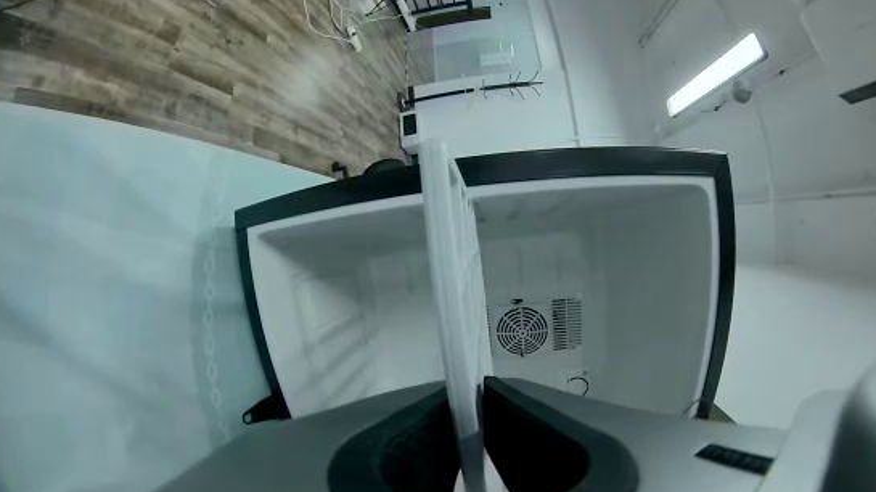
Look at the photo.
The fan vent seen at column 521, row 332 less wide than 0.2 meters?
Yep
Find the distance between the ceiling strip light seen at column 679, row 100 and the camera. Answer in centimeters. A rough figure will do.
About 160 centimeters.
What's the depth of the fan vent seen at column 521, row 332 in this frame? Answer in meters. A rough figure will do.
Looks like 0.38 meters.
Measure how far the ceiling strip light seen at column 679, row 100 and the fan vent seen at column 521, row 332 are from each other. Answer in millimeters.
I'd say 2677 millimeters.
